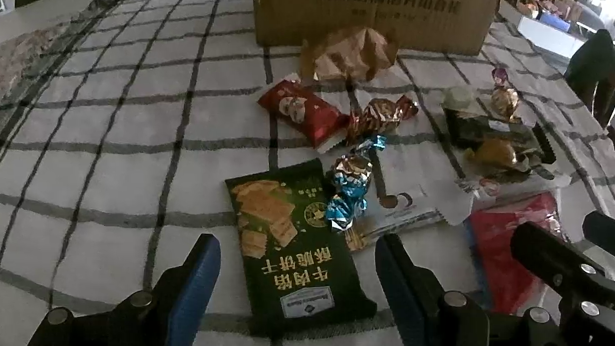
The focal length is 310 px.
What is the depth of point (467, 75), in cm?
24.3
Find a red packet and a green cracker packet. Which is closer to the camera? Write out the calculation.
Red packet: at (288, 99), depth ≈ 18.4 cm
Green cracker packet: at (302, 280), depth ≈ 11.8 cm
Depths: 11.8 < 18.4
Answer: green cracker packet
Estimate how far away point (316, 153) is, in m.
0.18
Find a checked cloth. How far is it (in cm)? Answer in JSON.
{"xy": [90, 184], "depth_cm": 15.8}
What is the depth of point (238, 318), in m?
0.12
